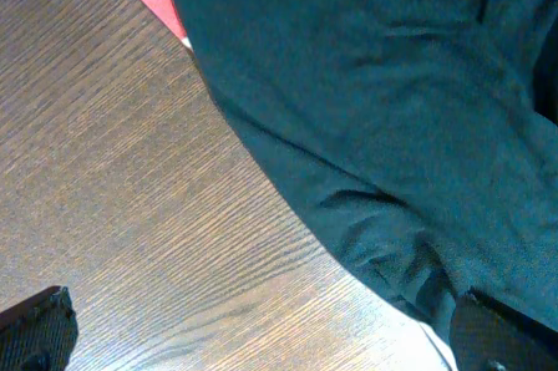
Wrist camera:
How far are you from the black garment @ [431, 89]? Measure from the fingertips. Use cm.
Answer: 19.9 centimeters.
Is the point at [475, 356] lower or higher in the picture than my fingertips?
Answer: Lower.
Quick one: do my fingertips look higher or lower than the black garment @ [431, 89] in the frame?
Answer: Lower.
